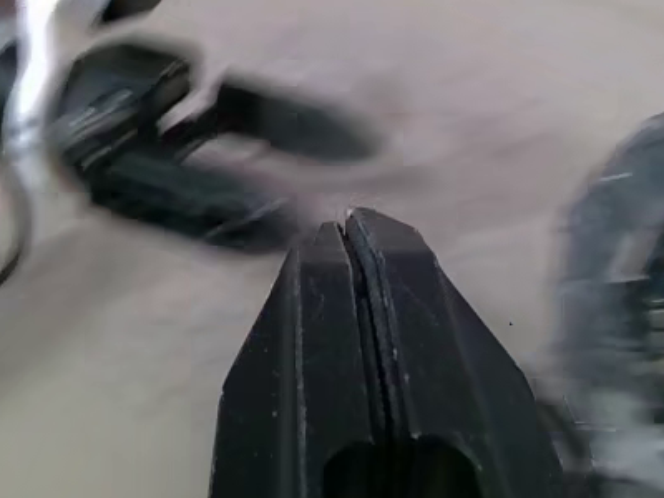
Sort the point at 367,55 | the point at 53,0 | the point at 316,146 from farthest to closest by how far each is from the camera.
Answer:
the point at 367,55, the point at 316,146, the point at 53,0

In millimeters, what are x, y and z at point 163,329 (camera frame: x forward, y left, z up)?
(274, 71, -34)

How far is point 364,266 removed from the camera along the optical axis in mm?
79

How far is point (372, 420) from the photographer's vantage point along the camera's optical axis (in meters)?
0.062

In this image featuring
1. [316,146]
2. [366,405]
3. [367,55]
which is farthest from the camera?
[367,55]

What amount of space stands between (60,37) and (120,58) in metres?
0.022

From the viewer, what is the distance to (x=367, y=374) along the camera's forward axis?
2.59 inches

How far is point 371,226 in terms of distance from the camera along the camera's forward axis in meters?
0.086

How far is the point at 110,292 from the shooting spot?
300 mm

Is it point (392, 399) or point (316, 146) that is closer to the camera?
point (392, 399)

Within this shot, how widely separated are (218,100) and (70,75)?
0.205 ft

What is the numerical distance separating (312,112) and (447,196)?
0.068 metres

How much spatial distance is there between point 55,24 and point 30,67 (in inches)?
0.67

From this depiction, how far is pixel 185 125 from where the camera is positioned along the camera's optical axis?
244mm

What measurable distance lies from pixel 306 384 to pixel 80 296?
269 millimetres

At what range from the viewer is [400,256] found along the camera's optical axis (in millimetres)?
79

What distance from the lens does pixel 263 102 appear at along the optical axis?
0.256m

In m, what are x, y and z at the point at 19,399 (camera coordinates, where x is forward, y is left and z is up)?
(0.271, 0.132, -0.063)

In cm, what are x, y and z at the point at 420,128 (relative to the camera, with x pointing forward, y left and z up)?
(31.9, -4.3, 5.9)

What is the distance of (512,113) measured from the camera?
0.306m

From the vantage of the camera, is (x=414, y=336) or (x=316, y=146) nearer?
(x=414, y=336)

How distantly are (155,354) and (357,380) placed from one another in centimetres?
21.7
